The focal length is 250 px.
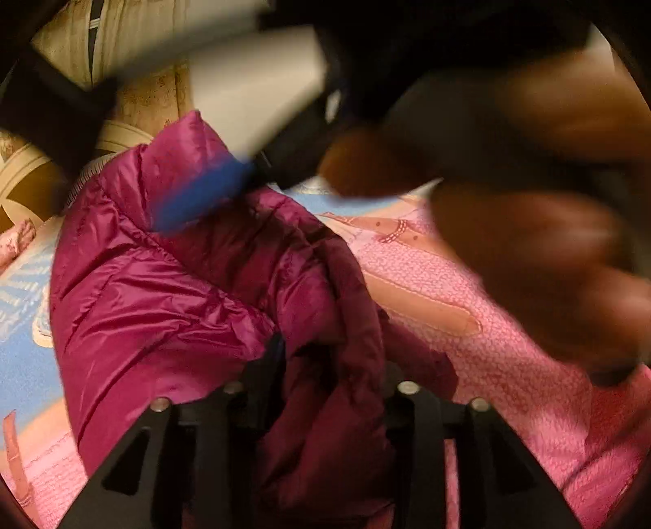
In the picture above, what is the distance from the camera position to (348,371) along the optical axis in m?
0.087

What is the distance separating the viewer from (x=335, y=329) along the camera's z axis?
0.334 ft

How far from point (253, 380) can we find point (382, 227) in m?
0.301

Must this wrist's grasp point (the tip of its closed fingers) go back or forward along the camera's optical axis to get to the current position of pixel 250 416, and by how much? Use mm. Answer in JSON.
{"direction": "back", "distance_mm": 63}

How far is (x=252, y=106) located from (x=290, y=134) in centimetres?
190.0

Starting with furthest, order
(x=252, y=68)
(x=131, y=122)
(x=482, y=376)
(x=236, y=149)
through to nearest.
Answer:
(x=236, y=149) > (x=252, y=68) > (x=131, y=122) > (x=482, y=376)

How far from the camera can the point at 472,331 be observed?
0.195m

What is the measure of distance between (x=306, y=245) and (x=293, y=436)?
101 millimetres

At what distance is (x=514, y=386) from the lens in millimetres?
143

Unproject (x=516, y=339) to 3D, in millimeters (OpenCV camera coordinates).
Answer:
(191, 61, 178)

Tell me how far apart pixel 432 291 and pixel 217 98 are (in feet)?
6.506

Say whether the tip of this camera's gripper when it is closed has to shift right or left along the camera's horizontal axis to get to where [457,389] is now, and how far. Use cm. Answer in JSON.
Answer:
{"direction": "right", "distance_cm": 10.6}

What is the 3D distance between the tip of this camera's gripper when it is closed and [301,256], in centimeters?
4.7

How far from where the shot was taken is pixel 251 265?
0.142m

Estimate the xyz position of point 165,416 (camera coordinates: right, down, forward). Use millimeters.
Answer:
(-47, 43, 58)

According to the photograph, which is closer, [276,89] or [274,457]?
[274,457]

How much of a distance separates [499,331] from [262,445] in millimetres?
227

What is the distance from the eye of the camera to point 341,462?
0.063 metres

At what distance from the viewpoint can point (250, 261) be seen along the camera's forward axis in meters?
0.142

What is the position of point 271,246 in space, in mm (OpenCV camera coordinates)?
(-27, -17, 138)

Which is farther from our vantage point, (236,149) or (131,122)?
(236,149)

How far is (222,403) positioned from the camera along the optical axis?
68 mm

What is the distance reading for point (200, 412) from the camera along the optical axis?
0.066 m

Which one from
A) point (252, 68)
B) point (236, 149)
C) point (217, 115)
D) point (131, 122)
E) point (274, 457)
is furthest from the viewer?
point (236, 149)

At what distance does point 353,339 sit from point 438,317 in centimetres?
15.4

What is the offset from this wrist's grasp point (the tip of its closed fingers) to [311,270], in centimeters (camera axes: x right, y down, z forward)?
(-0.3, -3.8, 0.1)

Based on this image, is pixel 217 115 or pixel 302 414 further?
pixel 217 115
